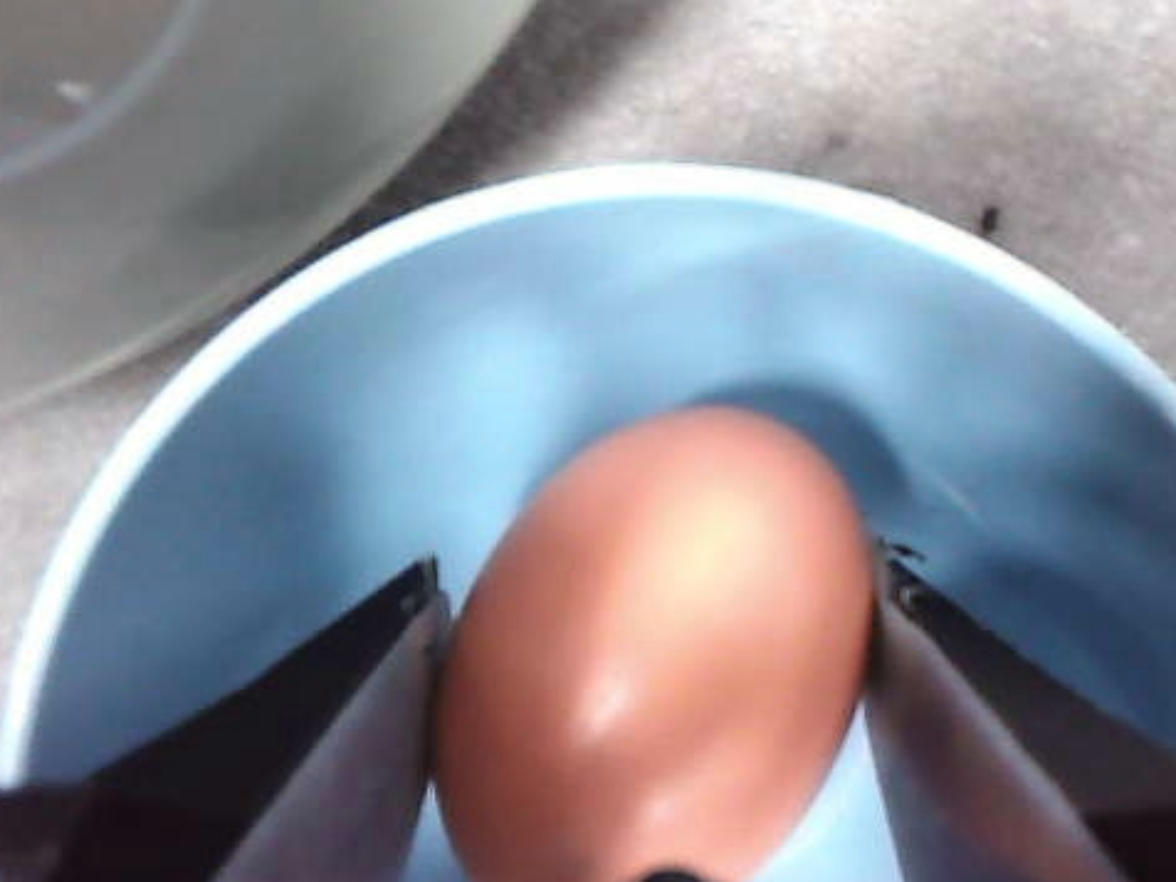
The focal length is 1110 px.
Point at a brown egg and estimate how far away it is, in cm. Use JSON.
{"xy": [653, 675], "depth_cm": 10.5}
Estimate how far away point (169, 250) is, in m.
0.115
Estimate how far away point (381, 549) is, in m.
0.136
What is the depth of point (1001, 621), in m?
0.139
